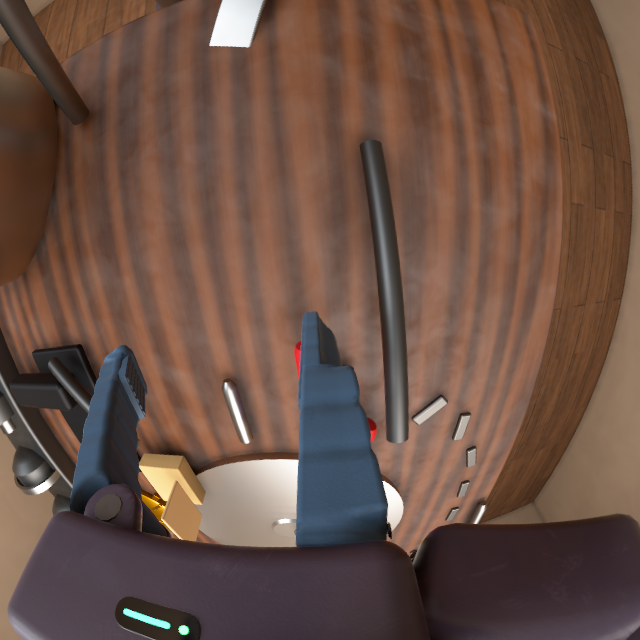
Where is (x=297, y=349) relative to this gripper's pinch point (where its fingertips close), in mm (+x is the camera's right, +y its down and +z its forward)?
(-10, 14, 61)

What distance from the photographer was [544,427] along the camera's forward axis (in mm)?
1553

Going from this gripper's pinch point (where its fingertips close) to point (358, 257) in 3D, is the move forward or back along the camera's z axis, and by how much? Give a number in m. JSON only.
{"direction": "forward", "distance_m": 0.098}

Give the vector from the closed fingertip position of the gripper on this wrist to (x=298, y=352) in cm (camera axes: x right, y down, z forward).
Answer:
(-0.9, 1.7, 6.0)

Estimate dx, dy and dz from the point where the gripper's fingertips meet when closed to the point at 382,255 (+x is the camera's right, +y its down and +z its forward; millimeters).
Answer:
(62, -66, 42)

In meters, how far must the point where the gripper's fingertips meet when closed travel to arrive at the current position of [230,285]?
0.143

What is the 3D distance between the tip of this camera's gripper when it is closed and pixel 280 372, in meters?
0.161

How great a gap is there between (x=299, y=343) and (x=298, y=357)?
0.61 inches

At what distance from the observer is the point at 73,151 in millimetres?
218

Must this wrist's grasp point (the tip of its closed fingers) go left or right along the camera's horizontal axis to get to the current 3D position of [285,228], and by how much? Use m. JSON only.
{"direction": "left", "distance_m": 0.025}

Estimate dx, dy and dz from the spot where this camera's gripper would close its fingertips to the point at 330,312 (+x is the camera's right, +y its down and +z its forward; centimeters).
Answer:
(2.1, -2.0, 12.0)

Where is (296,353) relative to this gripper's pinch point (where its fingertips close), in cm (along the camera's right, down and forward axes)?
(-1.1, 1.8, 6.2)

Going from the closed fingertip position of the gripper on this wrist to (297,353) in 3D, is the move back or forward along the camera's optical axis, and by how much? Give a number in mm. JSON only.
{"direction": "forward", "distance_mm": 61}

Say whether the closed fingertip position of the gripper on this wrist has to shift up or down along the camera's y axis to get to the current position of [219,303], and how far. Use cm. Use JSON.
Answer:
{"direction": "up", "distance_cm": 3.0}

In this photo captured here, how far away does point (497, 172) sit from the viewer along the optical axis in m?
0.255

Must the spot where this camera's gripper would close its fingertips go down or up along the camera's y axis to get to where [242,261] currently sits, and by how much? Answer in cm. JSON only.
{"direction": "up", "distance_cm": 7.2}

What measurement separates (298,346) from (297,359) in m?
0.012

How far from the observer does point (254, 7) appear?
16.5cm

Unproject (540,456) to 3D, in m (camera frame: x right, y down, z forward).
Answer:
(1.815, 1.123, 1.702)
